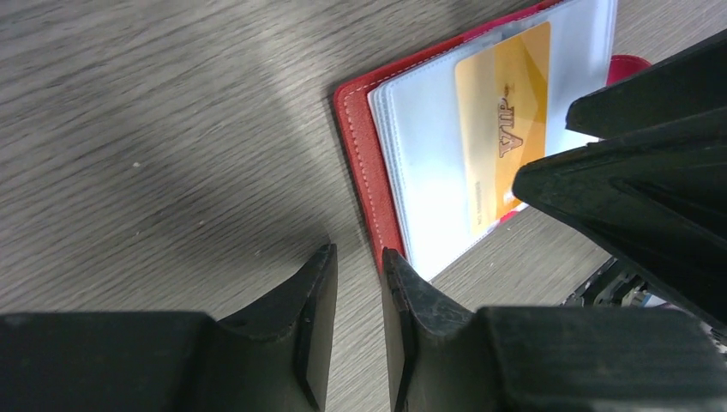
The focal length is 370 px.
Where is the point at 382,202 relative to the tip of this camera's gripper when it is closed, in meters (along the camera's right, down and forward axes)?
(0.011, -0.020, 0.001)

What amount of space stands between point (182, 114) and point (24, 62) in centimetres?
3.4

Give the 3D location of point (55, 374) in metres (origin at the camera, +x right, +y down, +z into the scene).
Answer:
(-0.025, 0.014, 0.030)

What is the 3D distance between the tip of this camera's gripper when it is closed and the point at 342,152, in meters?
0.041

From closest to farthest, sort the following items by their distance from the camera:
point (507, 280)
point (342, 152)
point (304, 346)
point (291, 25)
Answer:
point (304, 346) < point (291, 25) < point (342, 152) < point (507, 280)

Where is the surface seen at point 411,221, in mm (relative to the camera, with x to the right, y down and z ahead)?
(21, 6, 157)

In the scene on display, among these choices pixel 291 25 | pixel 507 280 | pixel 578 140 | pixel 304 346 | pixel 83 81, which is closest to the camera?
pixel 304 346

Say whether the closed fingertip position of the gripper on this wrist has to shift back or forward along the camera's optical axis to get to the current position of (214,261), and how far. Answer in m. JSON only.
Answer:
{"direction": "back", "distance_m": 0.023}

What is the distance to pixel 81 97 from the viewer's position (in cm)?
9.0

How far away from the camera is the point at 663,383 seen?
30 millimetres

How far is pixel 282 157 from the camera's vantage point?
125mm

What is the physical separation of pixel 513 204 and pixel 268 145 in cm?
13.1

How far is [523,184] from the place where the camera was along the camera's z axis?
0.138 metres

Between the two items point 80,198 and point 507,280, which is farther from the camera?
point 507,280

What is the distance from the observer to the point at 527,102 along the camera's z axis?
16.6cm

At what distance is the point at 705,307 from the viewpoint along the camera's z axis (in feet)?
0.350

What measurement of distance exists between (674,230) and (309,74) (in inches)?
4.86

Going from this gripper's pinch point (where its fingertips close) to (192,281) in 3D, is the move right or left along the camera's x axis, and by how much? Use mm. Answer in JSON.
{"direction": "left", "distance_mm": 55}

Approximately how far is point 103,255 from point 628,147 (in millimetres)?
156

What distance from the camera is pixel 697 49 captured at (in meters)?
0.134

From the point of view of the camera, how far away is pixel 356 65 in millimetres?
126

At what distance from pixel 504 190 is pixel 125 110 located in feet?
0.519

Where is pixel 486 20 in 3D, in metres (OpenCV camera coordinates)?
(0.050, -0.075, 0.148)

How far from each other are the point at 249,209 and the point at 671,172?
128 mm

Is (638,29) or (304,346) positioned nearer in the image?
(304,346)

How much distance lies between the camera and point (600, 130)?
0.550 feet

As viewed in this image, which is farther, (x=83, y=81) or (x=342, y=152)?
(x=342, y=152)
